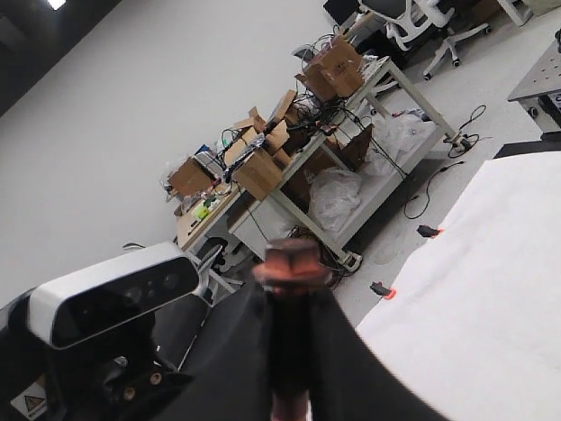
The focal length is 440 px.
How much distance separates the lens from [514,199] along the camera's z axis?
62.4 centimetres

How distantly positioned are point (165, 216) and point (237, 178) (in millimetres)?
1639

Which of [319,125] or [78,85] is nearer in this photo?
[319,125]

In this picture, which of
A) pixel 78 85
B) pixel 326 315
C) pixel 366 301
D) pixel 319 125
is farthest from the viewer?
pixel 78 85

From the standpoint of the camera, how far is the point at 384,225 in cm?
259.6

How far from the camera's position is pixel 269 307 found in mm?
108

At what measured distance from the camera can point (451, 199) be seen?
2.224m

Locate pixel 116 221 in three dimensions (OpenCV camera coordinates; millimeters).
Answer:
(-1374, 89, 3756)

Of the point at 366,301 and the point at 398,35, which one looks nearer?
the point at 366,301

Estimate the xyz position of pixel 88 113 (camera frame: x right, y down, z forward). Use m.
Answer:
(-1.577, -0.802, 3.653)

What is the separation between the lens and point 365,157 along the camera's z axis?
3026 mm

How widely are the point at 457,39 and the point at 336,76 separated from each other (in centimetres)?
178.6

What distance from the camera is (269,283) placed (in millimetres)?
113

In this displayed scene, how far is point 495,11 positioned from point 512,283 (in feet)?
12.015

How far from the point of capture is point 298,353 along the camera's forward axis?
11.5 cm

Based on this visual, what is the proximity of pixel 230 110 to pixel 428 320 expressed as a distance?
3491 mm

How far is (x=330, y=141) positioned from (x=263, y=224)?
762 millimetres

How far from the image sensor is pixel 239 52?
3860 millimetres

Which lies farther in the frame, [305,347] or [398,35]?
[398,35]

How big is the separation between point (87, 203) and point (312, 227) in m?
2.070

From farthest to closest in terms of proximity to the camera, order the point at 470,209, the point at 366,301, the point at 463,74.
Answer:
the point at 463,74, the point at 366,301, the point at 470,209

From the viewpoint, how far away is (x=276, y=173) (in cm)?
241.7

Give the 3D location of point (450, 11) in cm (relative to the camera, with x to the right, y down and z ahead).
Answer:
(126.8, -148.3, 324.2)
